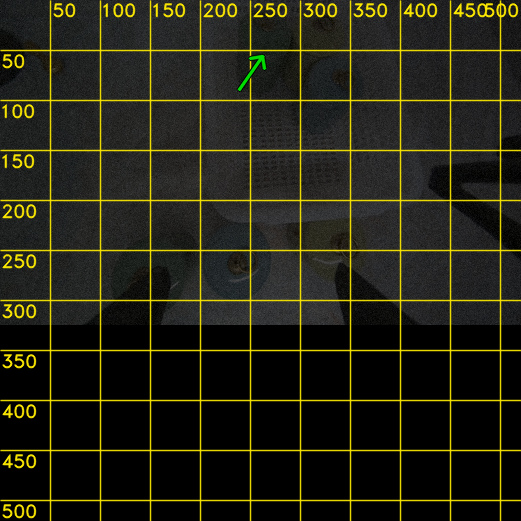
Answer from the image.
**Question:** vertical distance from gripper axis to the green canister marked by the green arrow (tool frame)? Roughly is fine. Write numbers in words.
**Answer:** Eleven centimetres up

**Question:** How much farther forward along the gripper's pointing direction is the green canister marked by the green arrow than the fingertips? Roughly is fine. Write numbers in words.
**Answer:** Twenty-four centimetres

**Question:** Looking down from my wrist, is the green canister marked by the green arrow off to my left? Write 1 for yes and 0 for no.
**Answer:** 0

